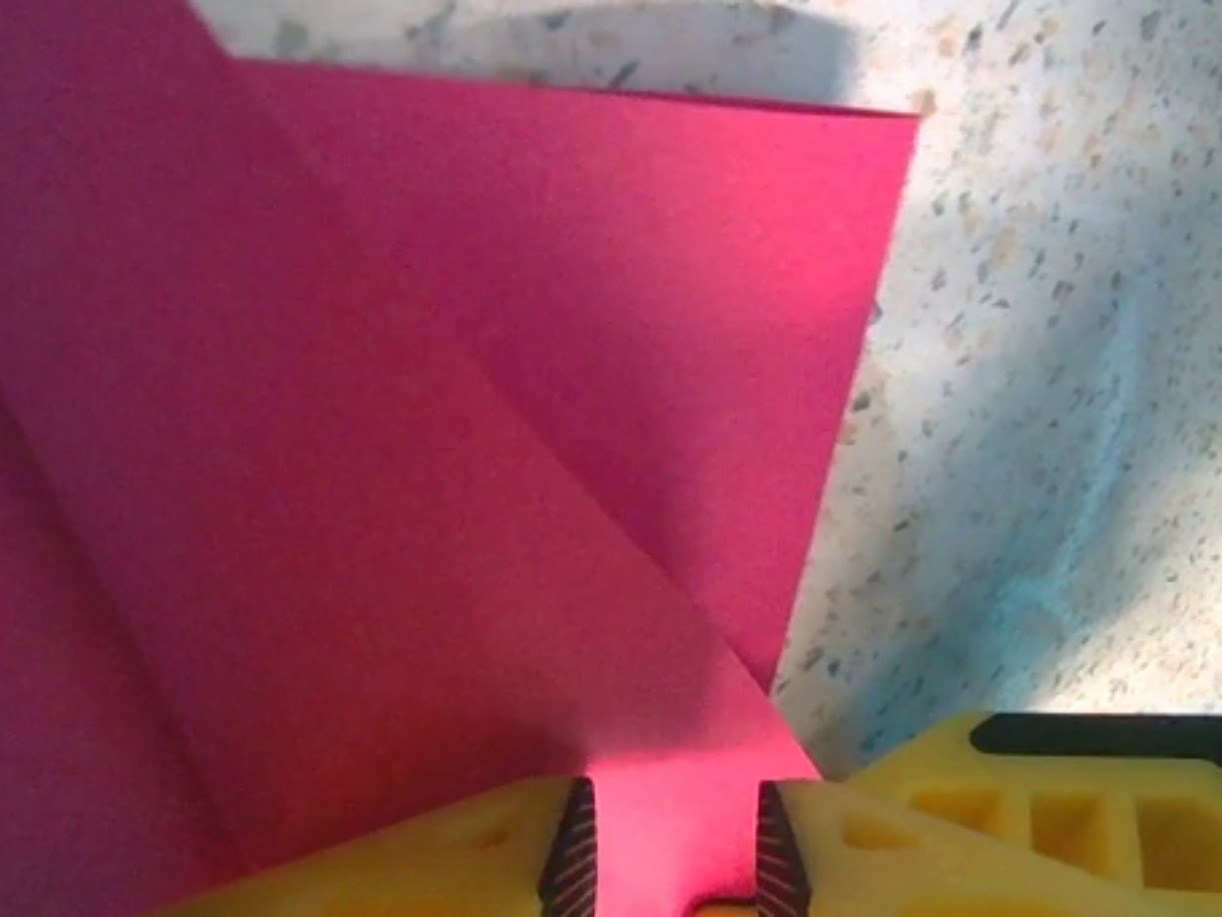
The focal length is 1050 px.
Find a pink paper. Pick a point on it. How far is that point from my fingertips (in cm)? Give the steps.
Where the fingertips would meet: at (676, 827), depth ≈ 9.3 cm
Pink paper: at (384, 612), depth ≈ 7.6 cm
Ahead = object depth - fingertip depth = 7.6 - 9.3 = -1.7 cm
Right of the fingertips ≈ -2.1 cm
Down from the fingertips ≈ -2.2 cm
Total distance = √(ahead² + right² + down²) = √((-1.7)² + (-2.1)² + (-2.2)²) = 3.5 cm
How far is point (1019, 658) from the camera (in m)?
0.17
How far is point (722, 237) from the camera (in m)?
0.08
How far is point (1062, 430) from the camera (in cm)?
14.5
